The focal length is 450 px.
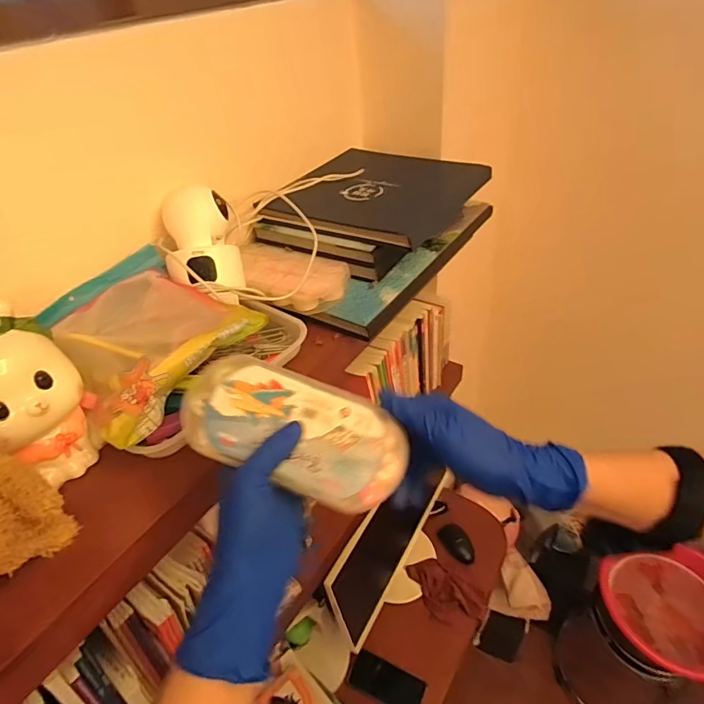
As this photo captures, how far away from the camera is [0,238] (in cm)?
52.9

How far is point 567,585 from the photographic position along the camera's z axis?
1540 millimetres

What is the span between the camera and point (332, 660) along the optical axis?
1.00 m

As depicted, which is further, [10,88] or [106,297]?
[10,88]

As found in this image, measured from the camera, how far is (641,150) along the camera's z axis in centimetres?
114.1

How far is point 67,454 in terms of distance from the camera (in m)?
0.42

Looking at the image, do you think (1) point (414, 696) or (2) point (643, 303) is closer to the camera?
(1) point (414, 696)

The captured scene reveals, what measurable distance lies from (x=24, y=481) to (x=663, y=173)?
4.444 feet

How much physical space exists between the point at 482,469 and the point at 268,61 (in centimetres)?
67.3

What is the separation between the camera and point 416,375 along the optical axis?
849 mm

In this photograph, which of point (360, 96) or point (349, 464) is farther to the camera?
point (360, 96)

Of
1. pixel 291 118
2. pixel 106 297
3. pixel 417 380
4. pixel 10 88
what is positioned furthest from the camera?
pixel 417 380

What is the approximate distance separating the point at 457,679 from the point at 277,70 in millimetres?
1820

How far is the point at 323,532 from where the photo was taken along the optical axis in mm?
732

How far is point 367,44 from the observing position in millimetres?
692

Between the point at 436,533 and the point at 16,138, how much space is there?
3.778ft

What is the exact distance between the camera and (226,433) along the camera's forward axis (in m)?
0.33

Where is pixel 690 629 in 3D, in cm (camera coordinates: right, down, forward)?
(87.5, 71.8, 117.2)

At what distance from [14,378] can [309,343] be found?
28.4 centimetres

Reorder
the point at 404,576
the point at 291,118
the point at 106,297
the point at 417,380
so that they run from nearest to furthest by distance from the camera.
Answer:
the point at 106,297, the point at 291,118, the point at 417,380, the point at 404,576

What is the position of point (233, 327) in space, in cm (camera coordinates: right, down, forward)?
(-11.8, -2.5, 45.2)

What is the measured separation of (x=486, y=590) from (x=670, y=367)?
805mm

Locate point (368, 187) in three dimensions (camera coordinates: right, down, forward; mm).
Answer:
(24, -238, 653)
